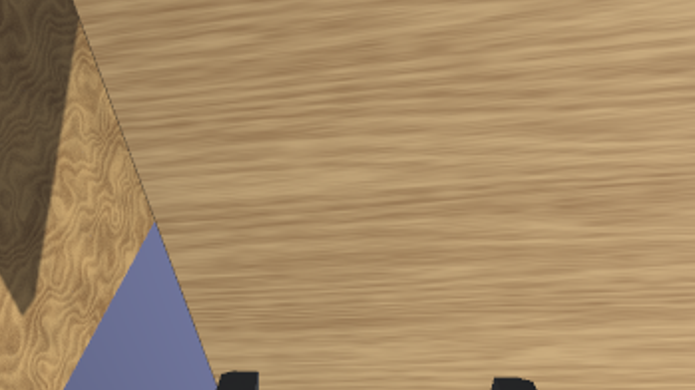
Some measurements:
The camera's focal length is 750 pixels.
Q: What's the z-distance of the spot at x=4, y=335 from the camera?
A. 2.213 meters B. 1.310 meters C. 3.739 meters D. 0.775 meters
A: D
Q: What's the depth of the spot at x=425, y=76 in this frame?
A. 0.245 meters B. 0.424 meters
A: B
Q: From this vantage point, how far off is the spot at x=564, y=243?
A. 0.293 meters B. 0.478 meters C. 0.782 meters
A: B
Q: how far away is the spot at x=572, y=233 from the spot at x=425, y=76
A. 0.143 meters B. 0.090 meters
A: A
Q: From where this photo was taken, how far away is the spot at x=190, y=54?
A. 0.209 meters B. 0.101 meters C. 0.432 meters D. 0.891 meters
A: C
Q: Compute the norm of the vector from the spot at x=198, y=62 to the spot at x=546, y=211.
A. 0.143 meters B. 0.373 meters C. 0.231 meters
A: C
